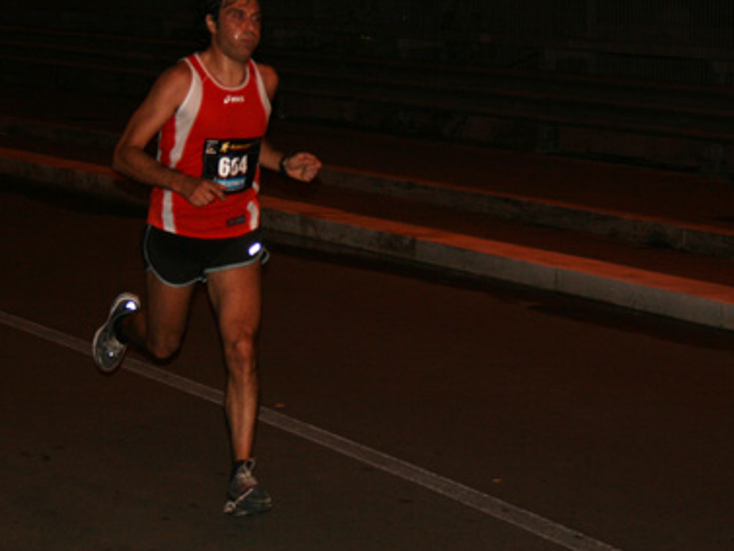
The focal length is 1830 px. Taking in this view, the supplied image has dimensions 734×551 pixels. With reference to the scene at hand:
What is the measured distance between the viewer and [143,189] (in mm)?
15269

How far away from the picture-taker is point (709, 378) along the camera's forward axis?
351 inches

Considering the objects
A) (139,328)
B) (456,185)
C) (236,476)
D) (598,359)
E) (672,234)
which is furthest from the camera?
(456,185)

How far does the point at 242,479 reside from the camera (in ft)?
20.6

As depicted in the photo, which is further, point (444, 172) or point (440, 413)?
point (444, 172)

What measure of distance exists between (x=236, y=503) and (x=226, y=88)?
57.8 inches

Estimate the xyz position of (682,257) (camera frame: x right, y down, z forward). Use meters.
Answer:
(2.12, -0.12, 12.36)

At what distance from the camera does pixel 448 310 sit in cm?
1067

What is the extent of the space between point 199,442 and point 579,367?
2.47 meters

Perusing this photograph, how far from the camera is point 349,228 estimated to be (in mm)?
13216

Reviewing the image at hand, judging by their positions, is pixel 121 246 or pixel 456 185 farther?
pixel 456 185

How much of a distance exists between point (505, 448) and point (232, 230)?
1.52m

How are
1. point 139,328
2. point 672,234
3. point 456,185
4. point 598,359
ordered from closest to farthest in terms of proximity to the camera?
point 139,328
point 598,359
point 672,234
point 456,185

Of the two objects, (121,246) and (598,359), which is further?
(121,246)

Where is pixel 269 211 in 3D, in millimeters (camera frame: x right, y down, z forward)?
(-749, -494, 14026)

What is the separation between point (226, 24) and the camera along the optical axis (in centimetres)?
642

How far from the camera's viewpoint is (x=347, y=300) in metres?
10.9

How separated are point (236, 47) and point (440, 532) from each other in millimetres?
1827

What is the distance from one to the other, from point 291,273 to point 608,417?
168 inches

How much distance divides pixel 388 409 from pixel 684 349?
7.52ft

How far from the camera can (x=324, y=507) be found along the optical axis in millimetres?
6421

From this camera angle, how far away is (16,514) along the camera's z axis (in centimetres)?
620

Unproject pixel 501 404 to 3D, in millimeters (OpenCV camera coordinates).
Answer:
(600, 574, 8193)
